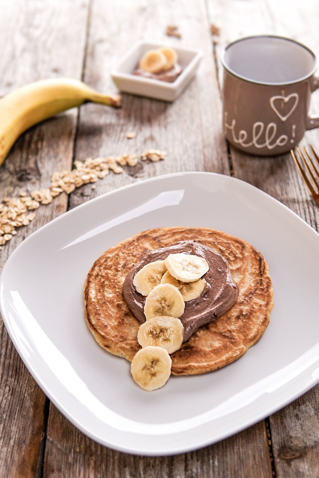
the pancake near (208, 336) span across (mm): 143
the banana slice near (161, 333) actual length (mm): 33
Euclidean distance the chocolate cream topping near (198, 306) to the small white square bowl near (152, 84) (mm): 360
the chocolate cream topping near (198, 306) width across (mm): 87
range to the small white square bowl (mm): 800
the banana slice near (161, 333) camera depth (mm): 503
